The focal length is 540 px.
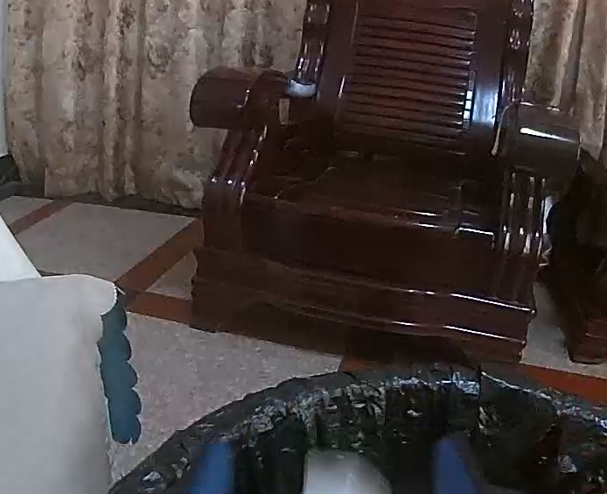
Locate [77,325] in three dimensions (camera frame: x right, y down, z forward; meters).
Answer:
(-0.188, 0.060, 0.416)

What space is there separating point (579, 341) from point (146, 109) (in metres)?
1.77

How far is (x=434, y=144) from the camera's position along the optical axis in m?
1.59

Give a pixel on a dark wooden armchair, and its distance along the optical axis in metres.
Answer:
(390, 181), 1.418 metres

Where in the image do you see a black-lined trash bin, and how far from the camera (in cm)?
[409, 396], 30.0 cm

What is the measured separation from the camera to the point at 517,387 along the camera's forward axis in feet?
0.96

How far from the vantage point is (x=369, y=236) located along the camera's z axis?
1121 millimetres

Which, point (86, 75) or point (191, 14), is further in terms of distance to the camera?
point (86, 75)

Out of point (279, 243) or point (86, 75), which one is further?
point (86, 75)

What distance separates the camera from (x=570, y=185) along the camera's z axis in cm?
164.2

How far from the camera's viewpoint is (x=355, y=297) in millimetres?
1166

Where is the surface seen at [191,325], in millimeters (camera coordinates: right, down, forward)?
(-289, 196, 1348)

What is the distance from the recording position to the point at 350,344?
129.6 centimetres

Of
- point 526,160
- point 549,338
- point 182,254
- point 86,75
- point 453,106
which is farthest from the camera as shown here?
point 86,75

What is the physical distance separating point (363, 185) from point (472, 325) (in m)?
0.45

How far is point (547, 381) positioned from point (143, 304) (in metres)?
1.08

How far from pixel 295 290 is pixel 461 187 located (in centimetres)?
58.0

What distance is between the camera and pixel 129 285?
153.1cm

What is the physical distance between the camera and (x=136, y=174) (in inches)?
86.52
